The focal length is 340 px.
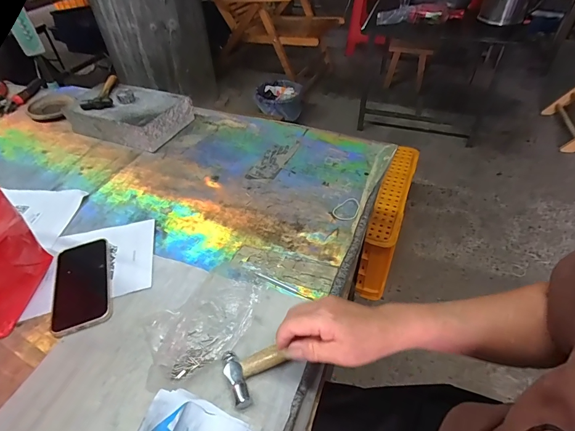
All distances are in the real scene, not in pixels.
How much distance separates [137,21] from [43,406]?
1.405 metres

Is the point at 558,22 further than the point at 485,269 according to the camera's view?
Yes

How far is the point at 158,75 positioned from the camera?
1.538 metres

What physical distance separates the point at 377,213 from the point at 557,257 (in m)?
0.605

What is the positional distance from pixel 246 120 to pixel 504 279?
896 mm

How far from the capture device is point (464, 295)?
104.7 cm

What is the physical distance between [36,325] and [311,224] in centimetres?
39.9

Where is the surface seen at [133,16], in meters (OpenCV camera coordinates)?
(-0.595, -0.770, 1.327)

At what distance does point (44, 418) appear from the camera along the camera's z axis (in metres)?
0.369

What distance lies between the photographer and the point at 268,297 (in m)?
0.465

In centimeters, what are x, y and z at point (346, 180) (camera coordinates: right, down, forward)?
(10.7, -6.4, 62.7)

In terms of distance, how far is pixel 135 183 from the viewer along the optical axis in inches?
24.93

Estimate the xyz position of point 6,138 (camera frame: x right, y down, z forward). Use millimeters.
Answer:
(-609, -166, 744)

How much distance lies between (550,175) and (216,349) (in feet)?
4.607

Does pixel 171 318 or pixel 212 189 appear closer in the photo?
pixel 171 318

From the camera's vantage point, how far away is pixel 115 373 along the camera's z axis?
40.0cm

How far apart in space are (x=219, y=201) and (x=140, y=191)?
14.8 centimetres

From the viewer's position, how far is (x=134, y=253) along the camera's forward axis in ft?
1.706

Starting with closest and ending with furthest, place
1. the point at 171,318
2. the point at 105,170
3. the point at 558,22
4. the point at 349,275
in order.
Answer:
the point at 171,318
the point at 349,275
the point at 105,170
the point at 558,22

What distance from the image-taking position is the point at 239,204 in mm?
594

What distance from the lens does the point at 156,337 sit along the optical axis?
0.426 meters

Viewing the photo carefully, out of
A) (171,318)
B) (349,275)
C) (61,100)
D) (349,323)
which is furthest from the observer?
(61,100)

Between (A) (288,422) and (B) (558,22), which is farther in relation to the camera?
(B) (558,22)
